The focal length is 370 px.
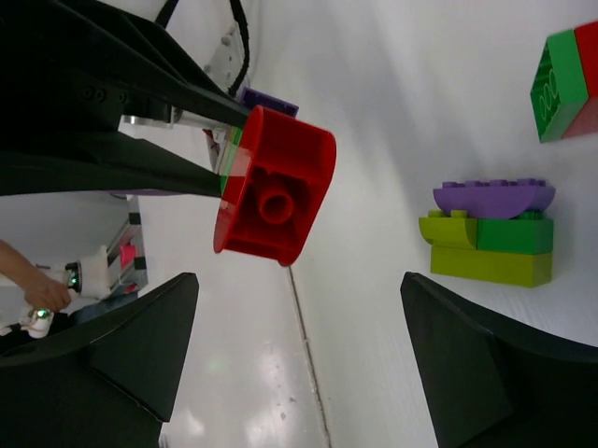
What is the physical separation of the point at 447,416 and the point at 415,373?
0.205 meters

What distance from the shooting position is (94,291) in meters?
1.013

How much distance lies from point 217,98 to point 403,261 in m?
0.201

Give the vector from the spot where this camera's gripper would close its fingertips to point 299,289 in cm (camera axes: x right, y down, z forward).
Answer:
(-0.4, 4.6, 25.9)

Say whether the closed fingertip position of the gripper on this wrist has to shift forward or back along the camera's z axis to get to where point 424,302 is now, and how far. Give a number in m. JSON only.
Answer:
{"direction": "back", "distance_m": 0.025}

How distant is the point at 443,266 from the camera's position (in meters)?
0.243

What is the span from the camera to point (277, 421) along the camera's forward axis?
1.435ft

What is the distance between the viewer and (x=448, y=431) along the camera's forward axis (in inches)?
4.12

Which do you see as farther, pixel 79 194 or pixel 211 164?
pixel 79 194

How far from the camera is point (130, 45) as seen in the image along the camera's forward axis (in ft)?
0.529

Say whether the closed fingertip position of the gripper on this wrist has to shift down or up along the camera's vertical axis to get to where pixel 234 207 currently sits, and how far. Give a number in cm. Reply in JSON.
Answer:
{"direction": "up", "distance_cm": 2.9}

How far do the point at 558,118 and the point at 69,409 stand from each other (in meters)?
0.210

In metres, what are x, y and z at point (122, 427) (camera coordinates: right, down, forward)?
(-0.044, 0.048, 0.088)

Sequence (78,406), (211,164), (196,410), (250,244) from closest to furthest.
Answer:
(78,406)
(250,244)
(211,164)
(196,410)

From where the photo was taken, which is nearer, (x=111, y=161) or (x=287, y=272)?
(x=111, y=161)

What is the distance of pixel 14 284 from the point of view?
0.877m

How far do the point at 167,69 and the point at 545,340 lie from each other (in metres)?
0.170

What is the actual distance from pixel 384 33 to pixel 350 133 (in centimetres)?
8.8

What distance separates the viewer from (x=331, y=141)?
139 millimetres

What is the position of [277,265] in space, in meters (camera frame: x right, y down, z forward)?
(-0.034, 0.043, 0.433)

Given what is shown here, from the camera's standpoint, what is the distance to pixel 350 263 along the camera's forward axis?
1.141 ft

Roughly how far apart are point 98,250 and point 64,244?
677 millimetres

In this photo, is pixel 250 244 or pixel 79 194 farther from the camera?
pixel 79 194

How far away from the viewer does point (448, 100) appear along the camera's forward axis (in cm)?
26.8

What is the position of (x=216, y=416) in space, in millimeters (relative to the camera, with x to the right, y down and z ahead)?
(-139, 292, 566)

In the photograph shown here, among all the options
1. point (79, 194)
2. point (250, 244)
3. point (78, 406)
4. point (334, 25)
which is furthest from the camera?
point (79, 194)

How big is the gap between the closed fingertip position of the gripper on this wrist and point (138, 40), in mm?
128
